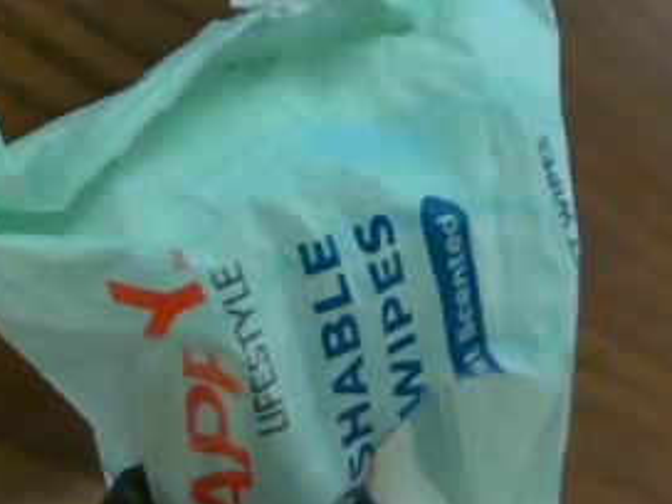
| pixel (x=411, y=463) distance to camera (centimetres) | 9.7 |
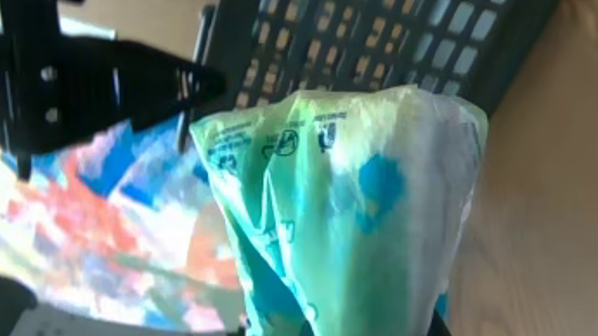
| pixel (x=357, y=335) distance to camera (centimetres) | 7.5 |
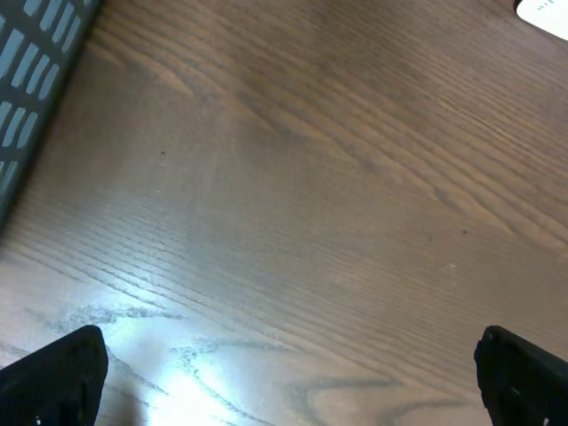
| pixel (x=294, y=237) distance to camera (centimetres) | 35.4 |
